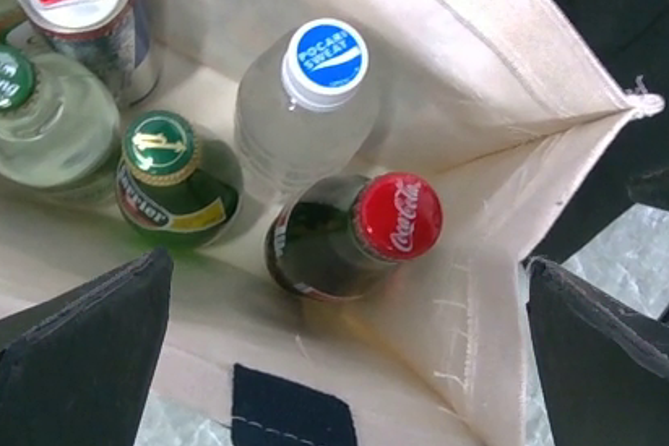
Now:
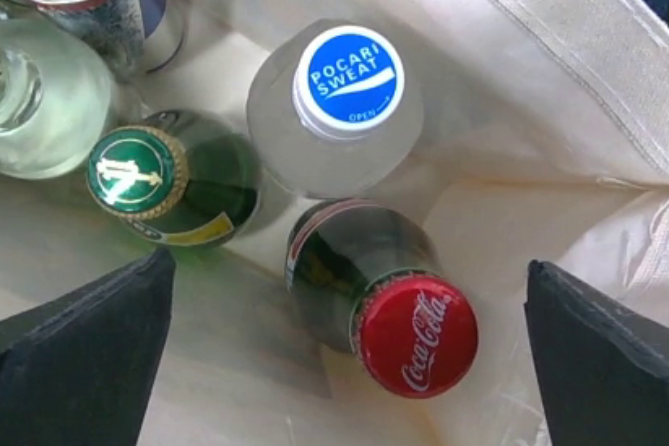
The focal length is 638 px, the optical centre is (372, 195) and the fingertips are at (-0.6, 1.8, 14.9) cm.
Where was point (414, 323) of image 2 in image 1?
[396, 203]
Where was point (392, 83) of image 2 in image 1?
[358, 58]
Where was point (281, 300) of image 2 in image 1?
[263, 290]
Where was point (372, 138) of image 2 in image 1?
[345, 109]
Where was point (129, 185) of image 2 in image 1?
[159, 153]
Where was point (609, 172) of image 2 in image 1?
[511, 119]
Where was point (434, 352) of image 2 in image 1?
[413, 223]
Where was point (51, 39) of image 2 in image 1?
[65, 64]
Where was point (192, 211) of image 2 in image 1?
[193, 198]
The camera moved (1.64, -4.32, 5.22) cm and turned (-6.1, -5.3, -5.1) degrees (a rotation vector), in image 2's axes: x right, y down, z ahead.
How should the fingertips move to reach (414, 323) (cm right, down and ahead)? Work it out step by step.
In image 1: (396, 203)
Lens distortion: small
With the camera's turn undone = (396, 203) rotated by (6.1, 5.3, 5.1) degrees = (458, 140)
Disparity in y = 140 − 323 = -183 px
Pixels from centre = 140 − 195 = -55 px
Depth = (focal length × move down − pixels from centre × move ahead) / disparity = (638 × (-4.32) − (-55) × 5.22) / (-183) = (-2756.16 − (-287.1)) / (-183) = -2469.06 / (-183) = 13.5 cm
Right of the camera = (x − centre x) × depth / focal length = (414 − 372) × 13.5 / 638 = 0.9 cm
Down from the camera = (y − centre y) × depth / focal length = (323 − 195) × 13.5 / 638 = 2.7 cm
Offset = (right, down, depth) − fingertips = (0.9, 2.7, 13.5) − (-0.6, 1.8, 14.9) = (1.5, 0.9, -1.4) cm
Between the fingers? yes
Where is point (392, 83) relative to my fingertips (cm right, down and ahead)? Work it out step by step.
In image 1: (358, 58)
Lens distortion: small
With the camera's turn undone = (358, 58) rotated by (6.1, 5.3, 5.1) degrees = (433, -14)
Disparity in y = -14 − 83 = -97 px
Pixels from centre = -14 − 195 = -209 px
Depth = (focal length × move down − pixels from centre × move ahead) / disparity = (638 × (-4.32) − (-209) × 5.22) / (-97) = (-2756.16 − (-1090.98)) / (-97) = -1665.18 / (-97) = 17.2 cm
Right of the camera = (x − centre x) × depth / focal length = (392 − 372) × 17.2 / 638 = 0.5 cm
Down from the camera = (y − centre y) × depth / focal length = (83 − 195) × 17.2 / 638 = -3.0 cm
Offset = (right, down, depth) − fingertips = (0.5, -3.0, 17.2) − (-0.6, 1.8, 14.9) = (1.1, -4.8, 2.3) cm
Between the fingers? no
